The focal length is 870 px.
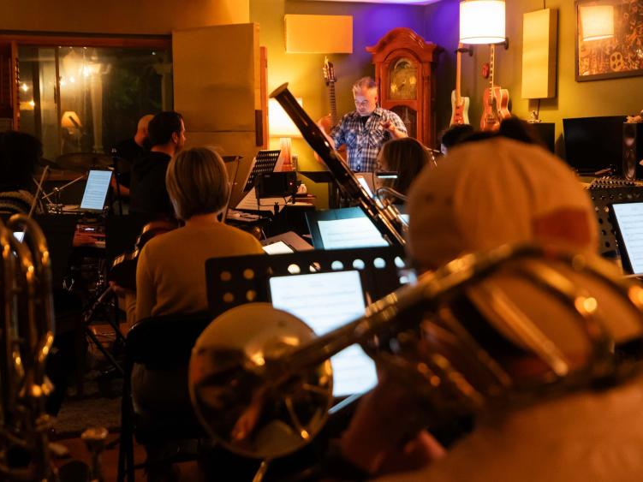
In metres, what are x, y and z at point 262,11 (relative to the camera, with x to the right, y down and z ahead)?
(-0.61, -2.38, 8.98)

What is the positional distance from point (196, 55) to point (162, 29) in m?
0.51

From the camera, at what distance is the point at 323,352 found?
79cm

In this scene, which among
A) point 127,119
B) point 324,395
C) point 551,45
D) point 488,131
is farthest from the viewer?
point 127,119

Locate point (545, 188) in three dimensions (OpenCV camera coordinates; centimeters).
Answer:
(20, -5, 76)

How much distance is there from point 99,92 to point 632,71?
4806 mm

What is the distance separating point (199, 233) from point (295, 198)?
4.75m

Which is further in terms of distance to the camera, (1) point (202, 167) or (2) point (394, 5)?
(2) point (394, 5)

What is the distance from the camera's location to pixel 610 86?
6.47m

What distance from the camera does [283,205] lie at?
665 cm

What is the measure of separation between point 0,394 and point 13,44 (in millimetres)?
6917

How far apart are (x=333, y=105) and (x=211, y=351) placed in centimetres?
767

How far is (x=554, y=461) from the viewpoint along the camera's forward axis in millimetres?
719

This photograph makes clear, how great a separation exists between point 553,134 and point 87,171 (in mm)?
3564

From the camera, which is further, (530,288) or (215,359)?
(215,359)

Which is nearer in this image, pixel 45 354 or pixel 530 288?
pixel 530 288

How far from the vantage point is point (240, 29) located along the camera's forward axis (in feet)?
24.4

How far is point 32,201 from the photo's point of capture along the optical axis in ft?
12.1

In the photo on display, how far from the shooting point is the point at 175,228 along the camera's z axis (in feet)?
10.4

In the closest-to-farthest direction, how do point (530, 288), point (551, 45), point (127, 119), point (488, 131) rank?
1. point (530, 288)
2. point (488, 131)
3. point (551, 45)
4. point (127, 119)

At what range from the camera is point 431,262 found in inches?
31.5

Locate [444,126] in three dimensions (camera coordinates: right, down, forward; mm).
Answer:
(1269, -1181, 8879)

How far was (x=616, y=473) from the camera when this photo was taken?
0.73 metres
